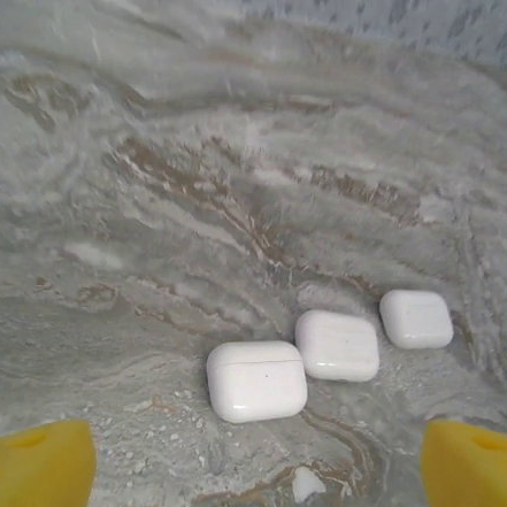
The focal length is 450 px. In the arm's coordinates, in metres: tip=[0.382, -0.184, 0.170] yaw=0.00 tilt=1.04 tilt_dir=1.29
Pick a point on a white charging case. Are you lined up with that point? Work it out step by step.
White charging case: at (256, 378)
Where the gripper would land if lowered vertically: (120, 497)
Offset right in the picture ~ 0.062 m
Offset up in the picture ~ 0.061 m
Picture right, in the arm's axes = (cos(yaw), sin(yaw)) = (cos(0.00), sin(0.00)) = (1.000, 0.000)
Picture up, in the arm's axes = (-sin(yaw), cos(yaw)) = (0.000, 1.000)
Move = offset right * picture right + offset up * picture up = 0.062 * (1.000, 0.000) + 0.061 * (0.000, 1.000) = (0.062, 0.061) m
Goal = tip + move = (0.382, -0.184) + (0.062, 0.061) = (0.444, -0.123) m
Distance to move = sqrt(0.062**2 + 0.061**2) = 0.087 m
Lined up (within 0.02 m)? 0.087 >= 0.02, so no
